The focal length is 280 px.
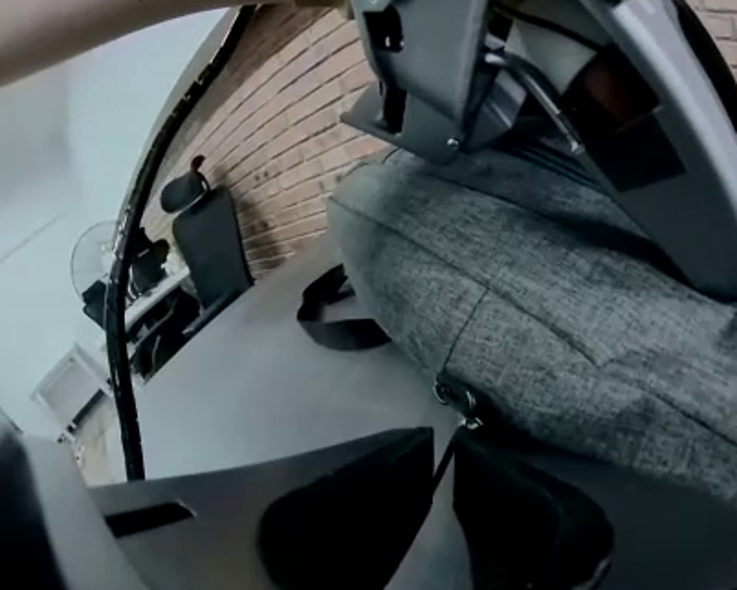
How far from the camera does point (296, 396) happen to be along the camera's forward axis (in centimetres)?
22.6

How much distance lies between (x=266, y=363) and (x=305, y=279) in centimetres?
18.4

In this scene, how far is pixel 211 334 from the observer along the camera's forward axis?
1.438 ft

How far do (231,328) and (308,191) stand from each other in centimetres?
66.8

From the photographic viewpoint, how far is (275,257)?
130.8 cm

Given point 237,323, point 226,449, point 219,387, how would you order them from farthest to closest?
point 237,323 → point 219,387 → point 226,449

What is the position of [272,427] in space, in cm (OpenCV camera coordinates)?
(-7.8, 10.1, 20.8)

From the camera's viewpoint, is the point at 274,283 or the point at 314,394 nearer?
the point at 314,394

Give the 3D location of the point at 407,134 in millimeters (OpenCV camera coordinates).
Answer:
(16, -78, 123)

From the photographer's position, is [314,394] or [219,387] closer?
[314,394]

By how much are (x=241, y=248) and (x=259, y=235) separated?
7.41 inches

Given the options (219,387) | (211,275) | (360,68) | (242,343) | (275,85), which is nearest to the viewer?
(219,387)

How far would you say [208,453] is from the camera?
0.707 feet

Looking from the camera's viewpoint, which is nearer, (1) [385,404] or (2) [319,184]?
(1) [385,404]

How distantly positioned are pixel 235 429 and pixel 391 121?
255mm

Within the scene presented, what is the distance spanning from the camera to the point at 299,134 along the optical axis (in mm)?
824

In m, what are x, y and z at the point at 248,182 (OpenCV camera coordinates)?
(-0.504, -0.449, 1.103)

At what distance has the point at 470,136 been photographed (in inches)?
4.31

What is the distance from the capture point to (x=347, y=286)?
0.342 metres

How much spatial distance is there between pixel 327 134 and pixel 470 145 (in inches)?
31.13

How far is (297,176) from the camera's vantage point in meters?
0.936

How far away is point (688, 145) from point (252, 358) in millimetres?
372

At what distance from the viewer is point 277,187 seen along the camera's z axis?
1.025m
